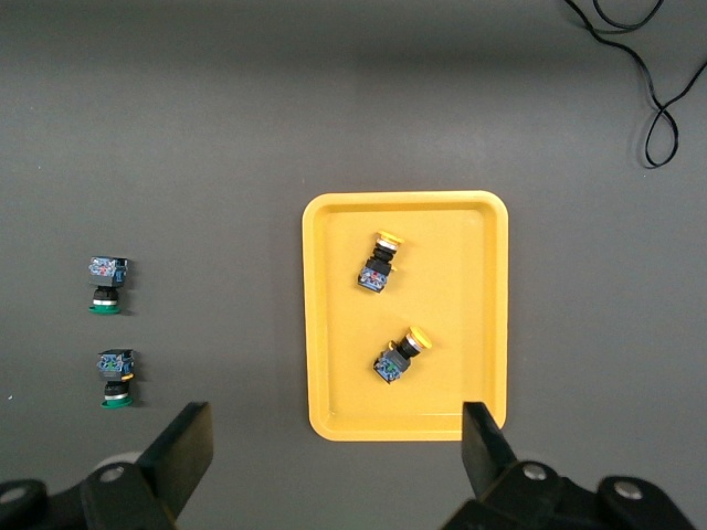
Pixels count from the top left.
[request] For my lab report, what is the width of the yellow tray seen at (x=447, y=287)? Measure in mm. Reply in plain English.
[reply] About 266 mm across.
